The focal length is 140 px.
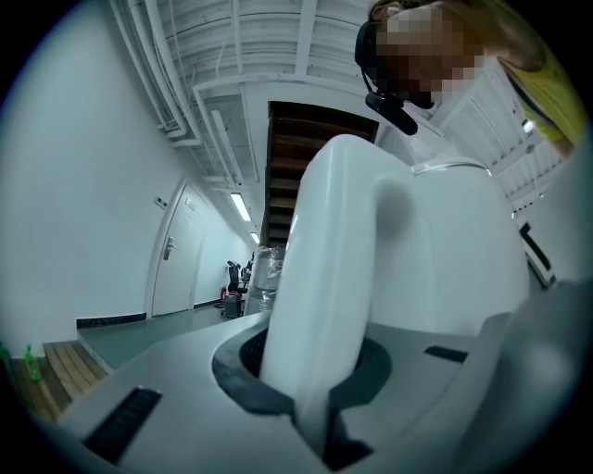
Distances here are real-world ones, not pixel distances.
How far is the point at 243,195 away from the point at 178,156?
1.57 meters

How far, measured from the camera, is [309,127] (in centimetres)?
136.3

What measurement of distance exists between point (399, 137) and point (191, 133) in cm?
244.2

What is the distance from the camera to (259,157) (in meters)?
1.81

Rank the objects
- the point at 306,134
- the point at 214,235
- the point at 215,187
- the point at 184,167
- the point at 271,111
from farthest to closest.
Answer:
the point at 214,235 → the point at 215,187 → the point at 184,167 → the point at 306,134 → the point at 271,111

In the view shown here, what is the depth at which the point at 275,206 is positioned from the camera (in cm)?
197.1

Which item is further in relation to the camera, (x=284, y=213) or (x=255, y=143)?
(x=284, y=213)

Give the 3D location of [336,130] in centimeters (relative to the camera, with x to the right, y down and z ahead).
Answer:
(46.2, -126.2, 135.6)

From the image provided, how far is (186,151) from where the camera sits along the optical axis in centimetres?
164.9

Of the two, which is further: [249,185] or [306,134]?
[249,185]

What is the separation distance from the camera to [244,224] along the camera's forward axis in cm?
395.6

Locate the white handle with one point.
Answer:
(323, 305)

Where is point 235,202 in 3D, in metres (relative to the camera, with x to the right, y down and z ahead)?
(-1.313, -0.776, 2.814)

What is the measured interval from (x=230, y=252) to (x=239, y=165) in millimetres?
2709

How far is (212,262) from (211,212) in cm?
118.9

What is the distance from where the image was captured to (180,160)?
1569 mm

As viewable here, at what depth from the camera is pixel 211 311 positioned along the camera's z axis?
248.2 centimetres

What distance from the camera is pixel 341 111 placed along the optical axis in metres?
1.24
